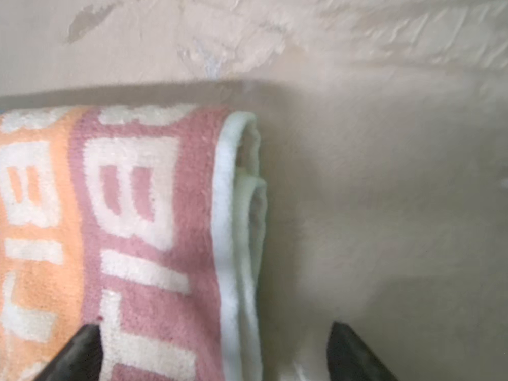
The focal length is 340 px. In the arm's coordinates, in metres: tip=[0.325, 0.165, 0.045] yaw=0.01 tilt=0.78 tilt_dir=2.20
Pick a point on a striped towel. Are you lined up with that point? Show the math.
Striped towel: at (69, 216)
Going straight down, the gripper lands at: (228, 336)
Offset right in the image ≈ -0.069 m
Offset up in the image ≈ 0.033 m
Image right, in the arm's axes = (cos(yaw), sin(yaw)) = (cos(0.01), sin(0.01)) = (1.000, 0.010)
Image up, in the arm's axes = (-sin(yaw), cos(yaw)) = (-0.010, 1.000)
Move = offset right * image right + offset up * image up = -0.069 * (1.000, 0.010) + 0.033 * (-0.010, 1.000) = (-0.069, 0.032) m
Target = tip + move = (0.325, 0.165) + (-0.069, 0.032) = (0.256, 0.197) m
Distance to move = sqrt((-0.069)^2 + 0.032^2) = 0.076 m
Lined up (within 0.02 m)? 0.076 >= 0.02, so no
